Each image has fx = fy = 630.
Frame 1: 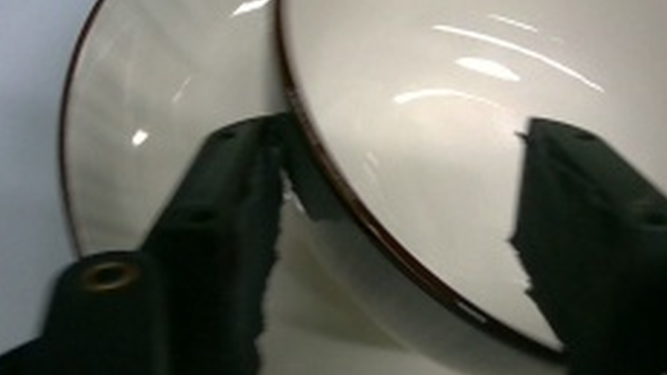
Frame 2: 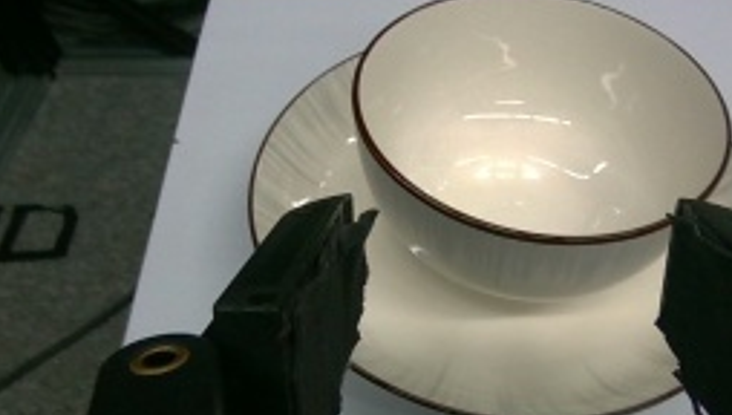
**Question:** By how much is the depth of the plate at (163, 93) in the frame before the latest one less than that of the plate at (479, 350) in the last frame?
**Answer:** 4.9 cm

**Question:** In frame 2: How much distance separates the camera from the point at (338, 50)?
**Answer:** approximately 32.2 cm

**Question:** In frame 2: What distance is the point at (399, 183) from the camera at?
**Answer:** approximately 16.2 cm

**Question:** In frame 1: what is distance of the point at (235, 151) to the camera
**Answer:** approximately 8.9 cm

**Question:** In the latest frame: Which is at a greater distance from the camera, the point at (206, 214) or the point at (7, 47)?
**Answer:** the point at (7, 47)

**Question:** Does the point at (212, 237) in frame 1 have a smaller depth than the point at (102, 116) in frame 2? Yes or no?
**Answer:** yes

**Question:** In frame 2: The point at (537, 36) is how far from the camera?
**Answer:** approximately 22.6 cm

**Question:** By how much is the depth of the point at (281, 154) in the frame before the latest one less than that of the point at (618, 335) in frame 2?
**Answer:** 10.1 cm

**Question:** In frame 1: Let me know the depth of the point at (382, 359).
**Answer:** approximately 14.3 cm

